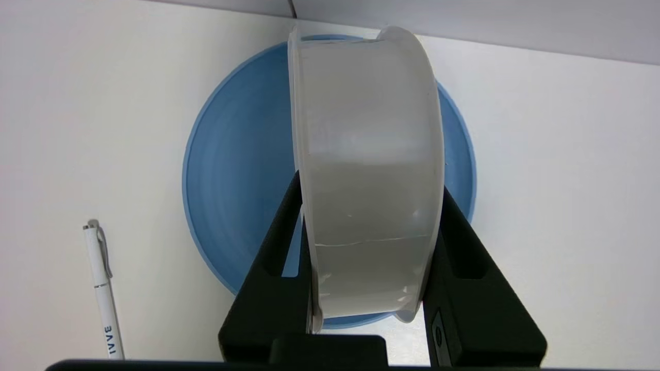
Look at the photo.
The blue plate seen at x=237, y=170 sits 25.6 centimetres from the camera.
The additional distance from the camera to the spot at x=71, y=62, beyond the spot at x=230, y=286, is 4.5 centimetres.
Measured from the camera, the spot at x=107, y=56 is 27.8 centimetres away.
